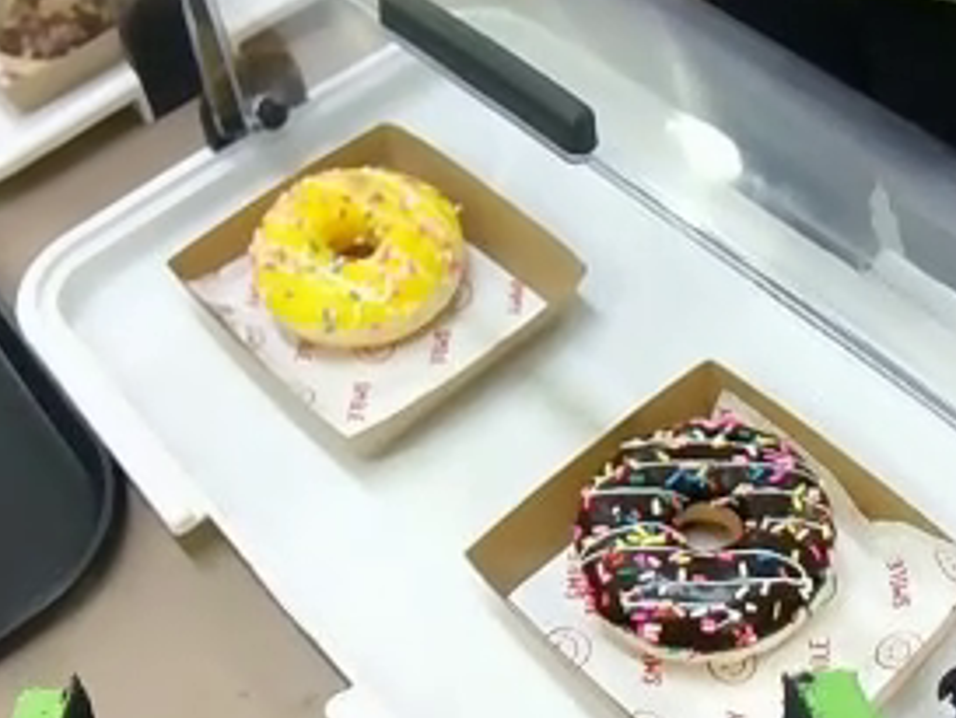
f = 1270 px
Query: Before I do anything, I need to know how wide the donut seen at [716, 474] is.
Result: Around 9.1 centimeters.
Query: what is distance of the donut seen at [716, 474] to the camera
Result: Around 44.9 centimeters.
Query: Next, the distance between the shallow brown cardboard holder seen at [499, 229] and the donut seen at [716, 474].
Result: Around 16.6 centimeters.
